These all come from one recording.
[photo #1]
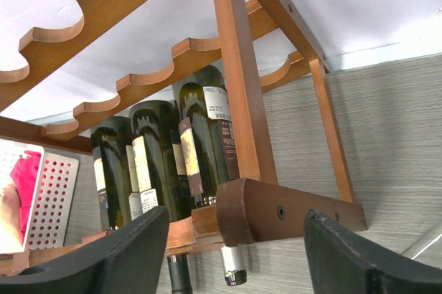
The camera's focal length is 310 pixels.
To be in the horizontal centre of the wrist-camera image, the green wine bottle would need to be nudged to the right.
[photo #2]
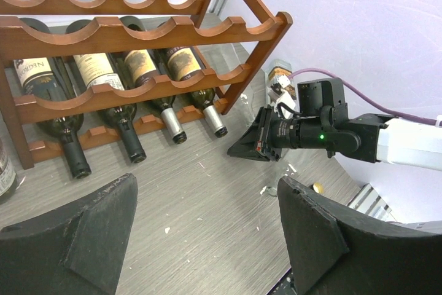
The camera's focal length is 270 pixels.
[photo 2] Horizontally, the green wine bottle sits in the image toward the left.
